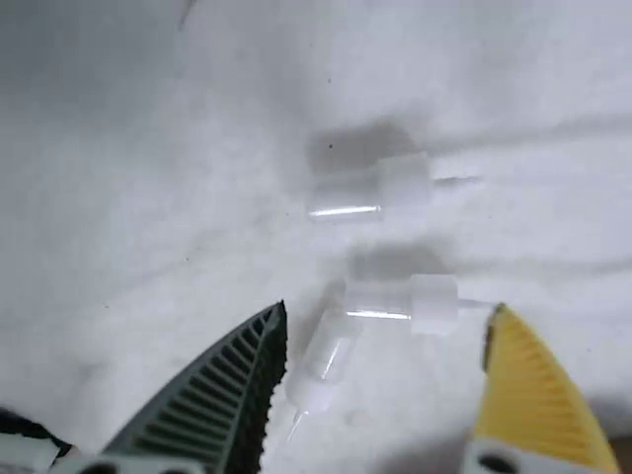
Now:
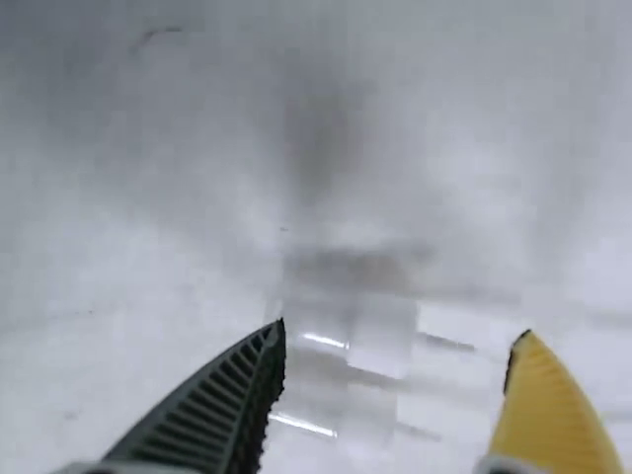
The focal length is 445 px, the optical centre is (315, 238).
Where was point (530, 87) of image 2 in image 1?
out of view
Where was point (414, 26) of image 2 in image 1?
out of view
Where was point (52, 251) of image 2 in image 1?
[152, 225]
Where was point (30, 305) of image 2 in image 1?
[138, 279]
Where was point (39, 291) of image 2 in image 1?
[145, 264]
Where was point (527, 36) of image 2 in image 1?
out of view
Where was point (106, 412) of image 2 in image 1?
hidden
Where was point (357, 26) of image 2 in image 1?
out of view
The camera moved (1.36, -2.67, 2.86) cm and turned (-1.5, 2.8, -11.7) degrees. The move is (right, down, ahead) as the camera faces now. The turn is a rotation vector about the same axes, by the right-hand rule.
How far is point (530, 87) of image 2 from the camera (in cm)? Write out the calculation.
Same point in image 1: out of view, so can't triangulate
Estimated depth ≈ 10.3 cm
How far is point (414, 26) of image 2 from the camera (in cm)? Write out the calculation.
Same point in image 1: out of view, so can't triangulate
Estimated depth ≈ 9.9 cm
